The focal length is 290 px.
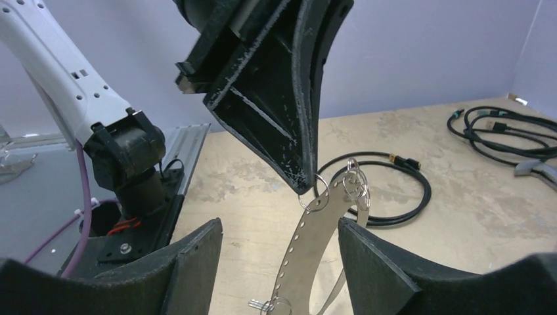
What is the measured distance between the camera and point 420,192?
0.42 metres

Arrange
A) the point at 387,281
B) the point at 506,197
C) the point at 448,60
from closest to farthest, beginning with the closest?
the point at 387,281
the point at 506,197
the point at 448,60

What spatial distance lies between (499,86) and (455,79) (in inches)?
4.81

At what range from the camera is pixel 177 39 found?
57.1 cm

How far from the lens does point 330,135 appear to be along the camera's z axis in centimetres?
59.0

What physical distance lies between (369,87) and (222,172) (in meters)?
0.39

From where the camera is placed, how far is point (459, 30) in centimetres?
60.6

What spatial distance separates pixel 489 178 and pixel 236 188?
0.39m

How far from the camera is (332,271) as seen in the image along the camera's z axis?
1.060ft

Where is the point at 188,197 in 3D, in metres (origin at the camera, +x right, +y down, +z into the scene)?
(-0.155, 0.059, 0.466)

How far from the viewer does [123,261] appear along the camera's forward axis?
0.35 metres

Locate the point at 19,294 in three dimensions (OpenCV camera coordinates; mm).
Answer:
(-35, 18, 37)

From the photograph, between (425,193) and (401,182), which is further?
(401,182)

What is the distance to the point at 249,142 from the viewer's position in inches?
7.10

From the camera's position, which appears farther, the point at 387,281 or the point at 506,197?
the point at 506,197

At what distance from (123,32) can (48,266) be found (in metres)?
0.43

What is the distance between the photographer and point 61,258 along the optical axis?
373 millimetres

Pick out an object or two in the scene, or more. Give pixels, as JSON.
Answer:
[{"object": "keyring", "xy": [307, 245]}]
